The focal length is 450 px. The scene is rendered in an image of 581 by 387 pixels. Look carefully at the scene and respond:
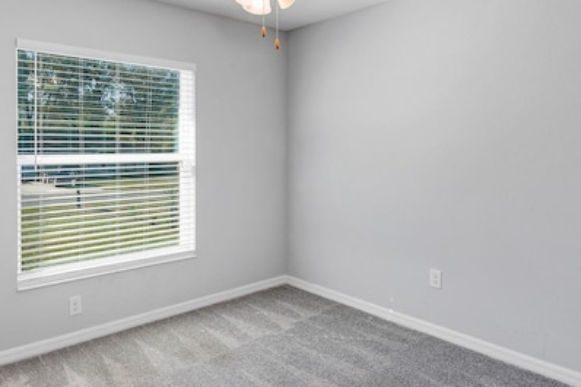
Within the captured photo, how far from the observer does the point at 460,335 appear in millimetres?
3127

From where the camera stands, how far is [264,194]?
13.1ft

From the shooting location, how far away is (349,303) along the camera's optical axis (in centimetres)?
374

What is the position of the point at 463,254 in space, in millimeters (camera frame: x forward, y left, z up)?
(3083, -1101, -379)

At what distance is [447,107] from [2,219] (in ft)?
9.45

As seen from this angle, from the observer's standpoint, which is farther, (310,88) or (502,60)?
(310,88)

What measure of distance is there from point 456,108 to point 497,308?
1263 millimetres

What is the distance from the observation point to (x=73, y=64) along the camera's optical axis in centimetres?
275

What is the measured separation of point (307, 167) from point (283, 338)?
4.87ft

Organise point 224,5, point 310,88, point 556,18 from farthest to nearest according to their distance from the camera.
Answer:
point 310,88 > point 224,5 > point 556,18

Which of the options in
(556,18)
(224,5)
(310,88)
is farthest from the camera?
(310,88)

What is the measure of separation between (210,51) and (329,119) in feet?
3.68

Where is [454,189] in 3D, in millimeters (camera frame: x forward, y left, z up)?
(3085, -1065, 43)

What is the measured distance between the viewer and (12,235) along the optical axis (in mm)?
2576

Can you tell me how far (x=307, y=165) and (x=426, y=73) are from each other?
130cm

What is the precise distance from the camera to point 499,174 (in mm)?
2872

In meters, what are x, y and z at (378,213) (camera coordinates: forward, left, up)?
(3.52, -0.65, -0.14)

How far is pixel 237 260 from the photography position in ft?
12.6

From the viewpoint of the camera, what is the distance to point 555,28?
2.56 meters

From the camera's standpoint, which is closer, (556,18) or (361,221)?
(556,18)

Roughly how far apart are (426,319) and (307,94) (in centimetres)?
199

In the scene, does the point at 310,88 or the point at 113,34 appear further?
the point at 310,88

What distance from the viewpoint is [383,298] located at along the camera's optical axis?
3.54 meters
